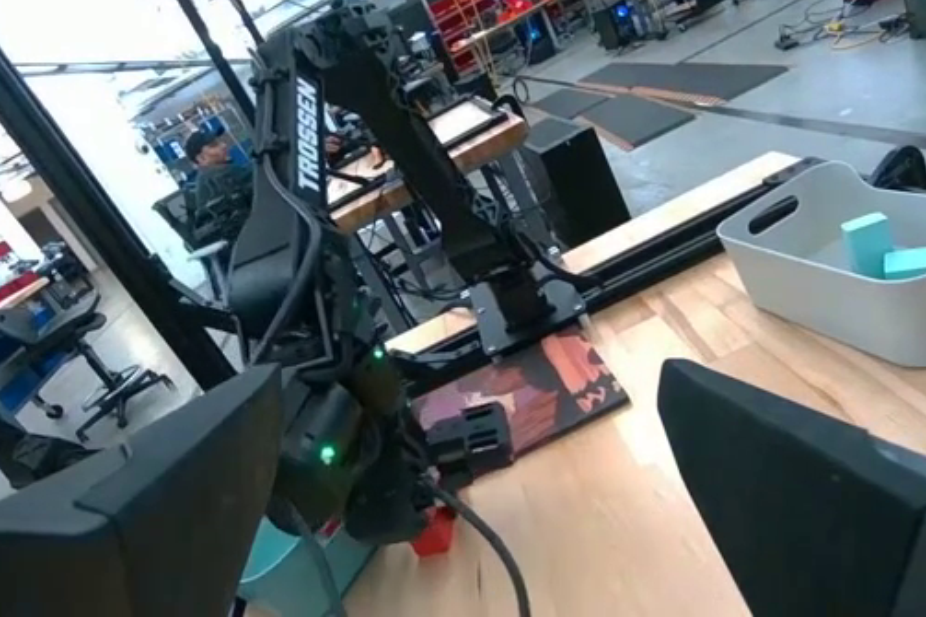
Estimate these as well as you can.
With a reach of 0.9 m from the fingertips, would the gripper be able to touch the gray bin at [921, 319] without moving the arm?
(a) Yes (b) No
a
In the camera's frame, what displacement brings the teal bin at [278, 579] to where the gray bin at [921, 319] is? Give left/right, up/down and forward/back.
(a) left 0.441 m, then up 0.204 m, then back 0.067 m (b) right 0.441 m, then down 0.204 m, then back 0.067 m (c) left 0.441 m, then down 0.204 m, then back 0.067 m (d) right 0.441 m, then up 0.204 m, then back 0.067 m
d
